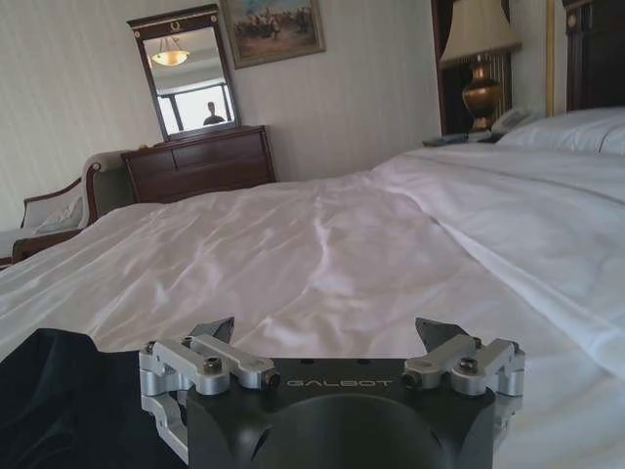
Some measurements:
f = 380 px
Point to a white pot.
Not visible.
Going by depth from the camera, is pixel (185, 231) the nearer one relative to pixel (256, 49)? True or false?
True.
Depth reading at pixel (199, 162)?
3.03 metres.
